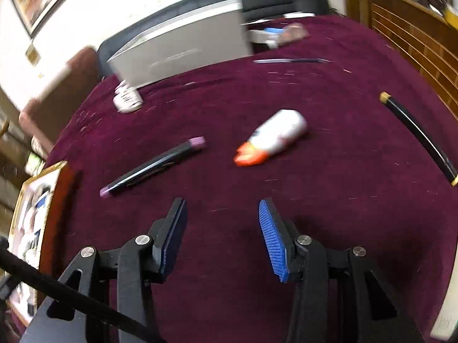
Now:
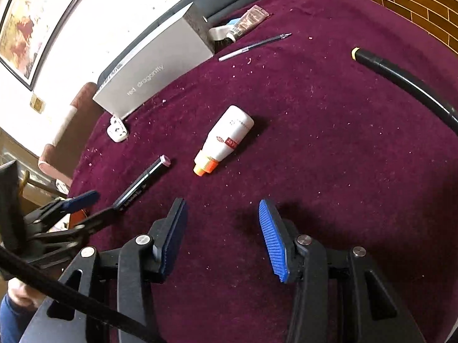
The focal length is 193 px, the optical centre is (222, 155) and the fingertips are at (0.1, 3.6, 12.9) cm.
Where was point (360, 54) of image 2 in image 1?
[390, 100]
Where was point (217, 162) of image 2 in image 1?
[266, 155]
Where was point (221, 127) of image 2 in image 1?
[275, 124]
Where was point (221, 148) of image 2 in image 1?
[273, 144]
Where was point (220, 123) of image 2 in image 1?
[273, 120]
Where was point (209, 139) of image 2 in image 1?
[259, 133]
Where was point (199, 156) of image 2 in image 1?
[244, 147]
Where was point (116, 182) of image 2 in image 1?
[122, 155]
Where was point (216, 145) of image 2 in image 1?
[268, 140]
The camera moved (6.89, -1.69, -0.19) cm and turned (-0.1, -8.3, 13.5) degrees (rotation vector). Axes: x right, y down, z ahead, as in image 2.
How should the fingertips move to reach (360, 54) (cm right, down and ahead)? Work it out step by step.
Match in image 1: (390, 100)
Lens distortion: too large to triangulate
Estimated depth: about 13.5 cm
Right of the camera: about 13.7 cm
Down from the camera: about -10.0 cm
Offset = (right, down, depth) - fingertips = (13.7, -10.0, 13.5) - (0.1, 3.6, 12.9) = (13.6, -13.6, 0.6) cm
Would the fingertips close on that exact spot? no
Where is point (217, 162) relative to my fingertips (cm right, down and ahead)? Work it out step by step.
Match in image 1: (266, 155)
Lens distortion: small
Without the rotation = (266, 155) rotated by (0.1, 8.3, -13.5) degrees = (295, 141)
Parallax in x = 295 - 217 = 78 px
Pixels from centre = 295 - 222 = 73 px
Depth = (focal length * move right - pixels from centre * move ahead) / parallax = (193 * 6.89 - 73 * (-0.19)) / 78 = (1329.77 - (-13.87)) / 78 = 1343.64 / 78 = 17.2 cm
Right of the camera = (x - centre x) * depth / focal length = (217 - 222) * 17.2 / 193 = -0.4 cm
Down from the camera = (y - centre y) * depth / focal length = (162 - 155) * 17.2 / 193 = 0.6 cm
Offset = (right, down, depth) - fingertips = (-0.4, 0.6, 17.2) - (0.1, 3.6, 12.9) = (-0.5, -3.0, 4.3) cm
Would the fingertips close on that exact spot? no
